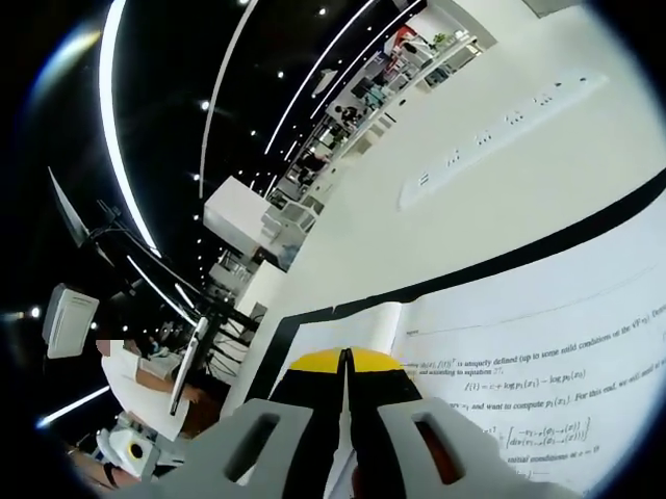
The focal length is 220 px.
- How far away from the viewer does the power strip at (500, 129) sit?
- 0.126 metres.
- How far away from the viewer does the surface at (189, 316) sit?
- 0.409 metres.
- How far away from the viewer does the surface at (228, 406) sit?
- 0.296 metres.
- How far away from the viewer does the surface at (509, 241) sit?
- 0.081 metres.
